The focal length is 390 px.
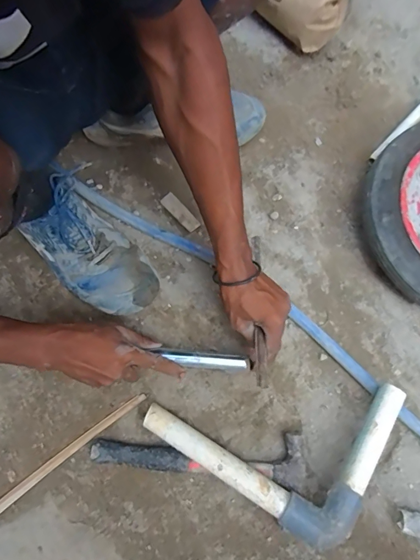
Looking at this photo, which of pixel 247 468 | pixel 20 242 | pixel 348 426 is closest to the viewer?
pixel 247 468

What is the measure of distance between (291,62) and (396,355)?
0.52 meters

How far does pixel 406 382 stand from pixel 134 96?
555 mm

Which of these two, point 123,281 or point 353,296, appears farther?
point 353,296

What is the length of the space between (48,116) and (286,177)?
0.36 metres

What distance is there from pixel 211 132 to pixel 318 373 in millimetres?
363

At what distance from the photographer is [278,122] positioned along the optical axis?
0.65m

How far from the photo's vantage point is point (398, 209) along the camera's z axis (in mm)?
527

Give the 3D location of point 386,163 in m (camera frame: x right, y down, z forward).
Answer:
(0.250, -0.165, 0.545)

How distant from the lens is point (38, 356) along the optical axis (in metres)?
0.44

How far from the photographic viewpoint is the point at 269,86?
664 millimetres

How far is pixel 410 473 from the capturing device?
516mm

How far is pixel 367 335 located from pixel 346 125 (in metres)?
0.35

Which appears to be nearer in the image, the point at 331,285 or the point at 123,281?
the point at 123,281

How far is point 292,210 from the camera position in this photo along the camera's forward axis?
1.989 feet

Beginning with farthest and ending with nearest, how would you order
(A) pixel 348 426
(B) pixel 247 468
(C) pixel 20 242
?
(C) pixel 20 242 > (A) pixel 348 426 > (B) pixel 247 468

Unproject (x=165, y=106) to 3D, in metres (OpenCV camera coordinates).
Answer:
(-0.042, -0.164, 0.365)

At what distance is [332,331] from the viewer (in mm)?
567

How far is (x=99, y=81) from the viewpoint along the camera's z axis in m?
0.48

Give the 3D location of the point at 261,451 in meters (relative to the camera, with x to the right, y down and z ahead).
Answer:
(0.071, 0.234, 0.524)

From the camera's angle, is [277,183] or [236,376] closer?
[236,376]

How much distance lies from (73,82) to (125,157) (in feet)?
0.57

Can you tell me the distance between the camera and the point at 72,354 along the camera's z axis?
45.1 centimetres
